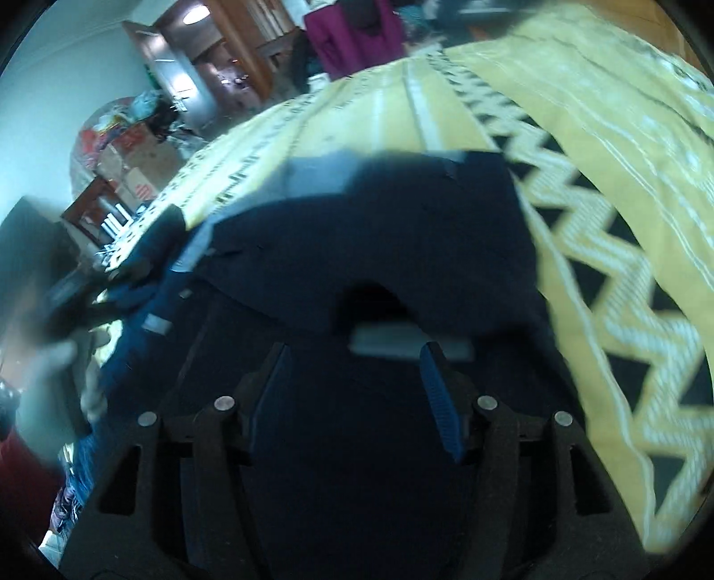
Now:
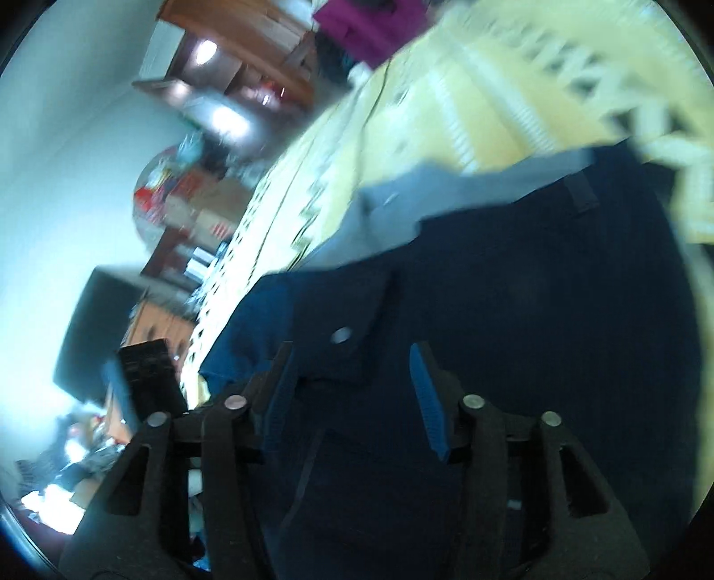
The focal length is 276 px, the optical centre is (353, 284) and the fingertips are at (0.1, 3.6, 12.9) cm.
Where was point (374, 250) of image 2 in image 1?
[285, 197]
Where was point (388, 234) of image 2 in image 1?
[299, 190]
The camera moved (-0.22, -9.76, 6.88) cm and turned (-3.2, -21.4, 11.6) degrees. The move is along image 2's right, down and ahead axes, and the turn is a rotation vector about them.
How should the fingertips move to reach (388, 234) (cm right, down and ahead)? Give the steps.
Match in image 1: (299, 190)
Lens distortion: too large to triangulate
Depth ≈ 30.4 cm
Right of the camera ≈ 4.0 cm
Down from the camera ≈ -5.6 cm
From the fingertips = (right, down, depth) − fingertips = (4.0, -5.6, 30.4) − (0.1, 3.6, 12.9) = (3.9, -9.2, 17.5) cm
Between the fingers? no
